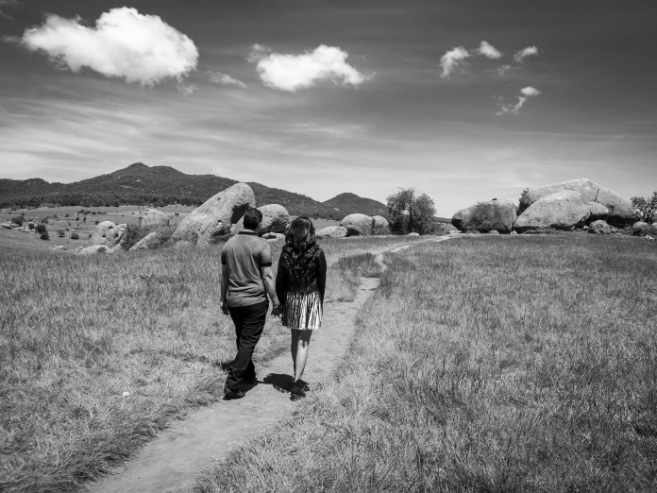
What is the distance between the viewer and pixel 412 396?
485 centimetres

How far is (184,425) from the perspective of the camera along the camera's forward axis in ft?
14.9

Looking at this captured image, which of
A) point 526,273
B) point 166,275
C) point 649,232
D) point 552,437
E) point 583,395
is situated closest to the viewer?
point 552,437

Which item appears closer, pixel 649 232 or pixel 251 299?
pixel 251 299

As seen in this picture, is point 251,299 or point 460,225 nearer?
point 251,299

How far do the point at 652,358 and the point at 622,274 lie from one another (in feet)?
39.5

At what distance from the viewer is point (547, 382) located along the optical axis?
17.8ft

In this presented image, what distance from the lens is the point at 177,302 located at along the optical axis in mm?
9696

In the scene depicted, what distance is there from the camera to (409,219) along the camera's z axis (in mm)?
57486

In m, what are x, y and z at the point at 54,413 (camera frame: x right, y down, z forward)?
(-3.35, 2.04, 4.39)

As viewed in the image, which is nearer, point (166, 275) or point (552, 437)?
point (552, 437)

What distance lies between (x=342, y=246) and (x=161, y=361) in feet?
78.1

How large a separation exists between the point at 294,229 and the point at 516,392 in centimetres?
401

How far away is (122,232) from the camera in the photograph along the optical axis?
3917cm

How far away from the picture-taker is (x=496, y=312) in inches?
381

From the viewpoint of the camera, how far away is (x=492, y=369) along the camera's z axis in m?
5.87

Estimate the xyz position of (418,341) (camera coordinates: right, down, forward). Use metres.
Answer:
(1.87, 1.96, 7.22)

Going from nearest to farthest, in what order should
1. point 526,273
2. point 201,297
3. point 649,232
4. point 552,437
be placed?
1. point 552,437
2. point 201,297
3. point 526,273
4. point 649,232

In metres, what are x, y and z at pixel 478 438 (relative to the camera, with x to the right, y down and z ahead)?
(1.67, 2.14, 3.88)

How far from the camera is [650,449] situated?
144 inches

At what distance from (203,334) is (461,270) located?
42.5 feet

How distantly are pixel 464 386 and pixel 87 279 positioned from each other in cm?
1219

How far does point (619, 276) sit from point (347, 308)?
13.1 metres
